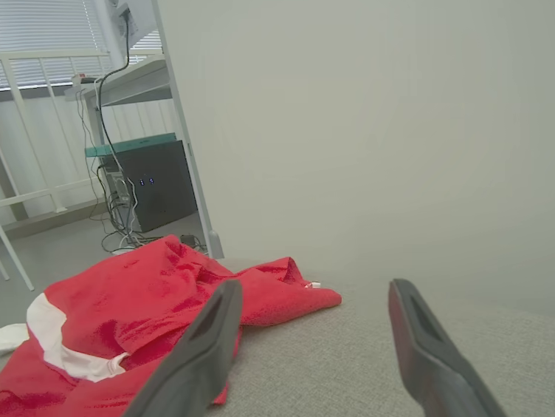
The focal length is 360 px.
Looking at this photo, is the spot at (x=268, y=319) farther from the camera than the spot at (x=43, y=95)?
Nope.
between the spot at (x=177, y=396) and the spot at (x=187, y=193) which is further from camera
The spot at (x=187, y=193).
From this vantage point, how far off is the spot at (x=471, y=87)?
555 mm.
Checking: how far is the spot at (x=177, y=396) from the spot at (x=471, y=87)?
621 mm.
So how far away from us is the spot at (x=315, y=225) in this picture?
847 mm.
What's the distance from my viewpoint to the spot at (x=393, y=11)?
607 mm.
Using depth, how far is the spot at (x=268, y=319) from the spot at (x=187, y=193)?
1972 mm.
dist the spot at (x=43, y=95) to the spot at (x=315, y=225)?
2369 mm.
